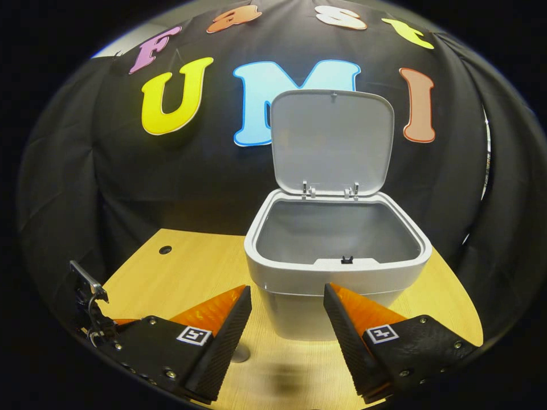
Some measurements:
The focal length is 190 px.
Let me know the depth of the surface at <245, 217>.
Roughly 0.586 m from the viewpoint.
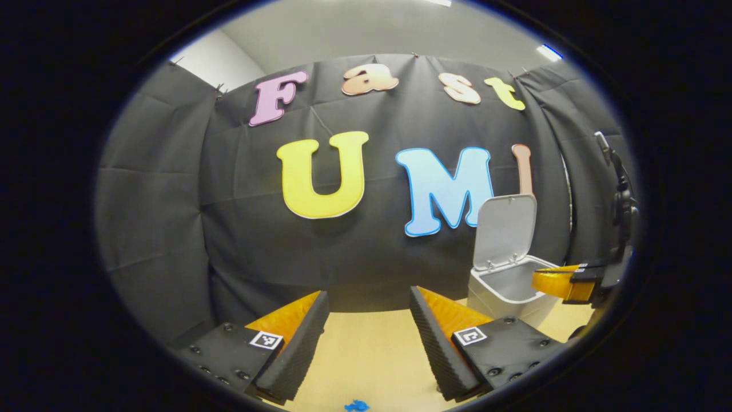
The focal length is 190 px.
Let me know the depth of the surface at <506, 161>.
Roughly 0.581 m from the viewpoint.
